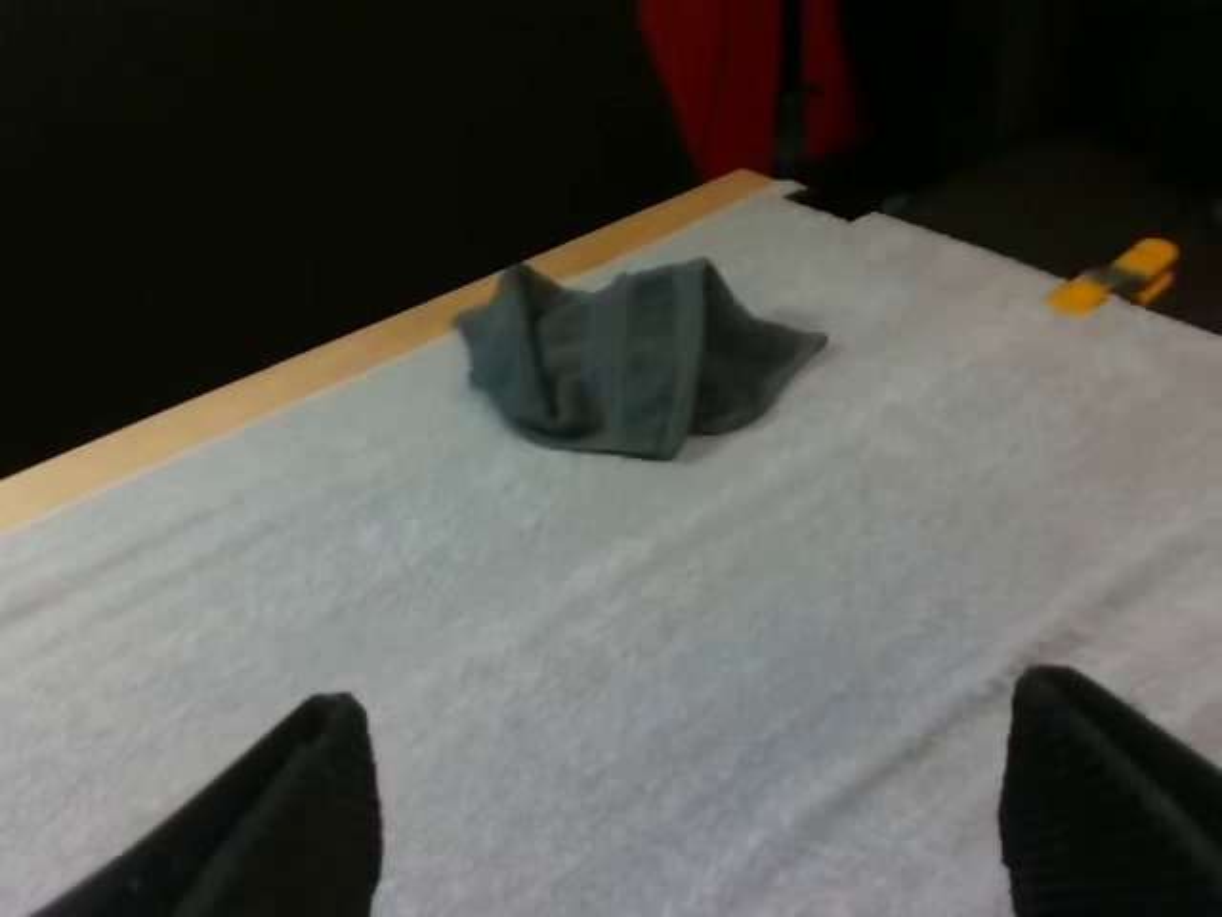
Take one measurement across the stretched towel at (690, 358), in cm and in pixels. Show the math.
Physical size ≈ 21.0 cm
Edges: (472, 366), (809, 355)
Size in the image = √((809 - 472)² + (366 - 355)²) = 337 px
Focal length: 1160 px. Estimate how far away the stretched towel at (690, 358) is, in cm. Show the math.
Depth = focal length · physical size / size in the image = 1160 · 21.0 / 337 = 72.3 cm
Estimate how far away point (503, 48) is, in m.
0.859
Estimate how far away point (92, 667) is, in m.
0.556
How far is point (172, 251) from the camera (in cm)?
77.6
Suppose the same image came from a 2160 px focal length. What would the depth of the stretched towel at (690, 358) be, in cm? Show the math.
Depth = focal length · physical size / size in the image = 2160 · 21.0 / 337 = 134.6 cm
